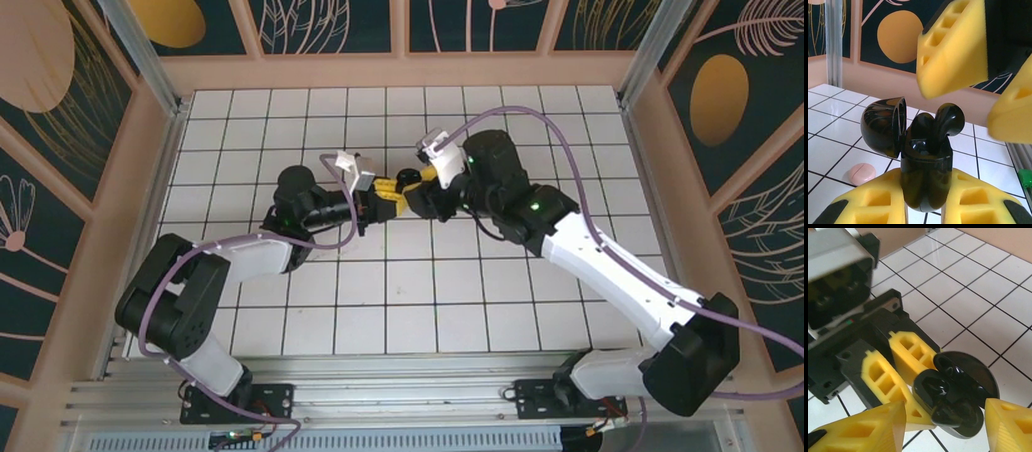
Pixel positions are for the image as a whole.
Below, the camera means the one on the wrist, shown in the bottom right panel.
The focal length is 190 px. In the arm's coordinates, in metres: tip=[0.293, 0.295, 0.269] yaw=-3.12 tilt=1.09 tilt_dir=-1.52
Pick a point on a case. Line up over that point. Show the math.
Case: pixel (952, 407)
Going straight down, the gripper lands at: (945, 412)
Offset right in the image ≈ 0.004 m
Offset up in the image ≈ 0.003 m
Image right, in the arm's axes = (cos(yaw), sin(yaw)) = (cos(-3.12), sin(-3.12)) = (-1.000, -0.022)
Image up, in the arm's axes = (-sin(yaw), cos(yaw)) = (0.022, -1.000)
Move = offset right × image right + offset up × image up = 0.004 × (-1.000, -0.022) + 0.003 × (0.022, -1.000) = (-0.004, -0.003) m
Goal = tip + move = (0.293, 0.295) + (-0.004, -0.003) = (0.289, 0.292) m
Length of the move = √((-0.004)² + (-0.003)²) = 0.005 m
Lined up before moving (within 0.02 m)? 0.005 < 0.02, so yes
